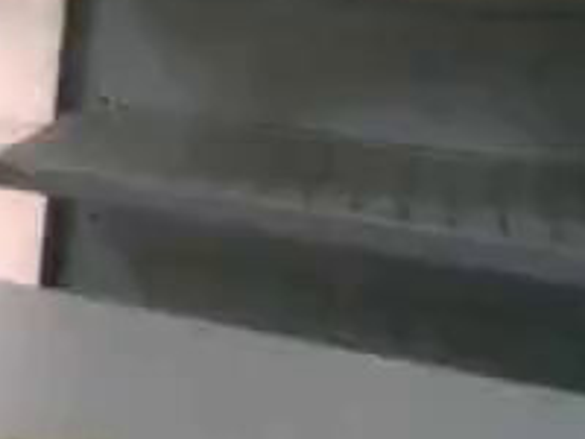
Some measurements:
range to the surface at 507,92 (feet): 5
range to the surface at 247,194 (feet): 4
range to the surface at 68,215 (feet): 5
range to the surface at 413,340 (feet): 5
range to the surface at 19,320 (feet): 2
range to the surface at 343,30 (feet): 5
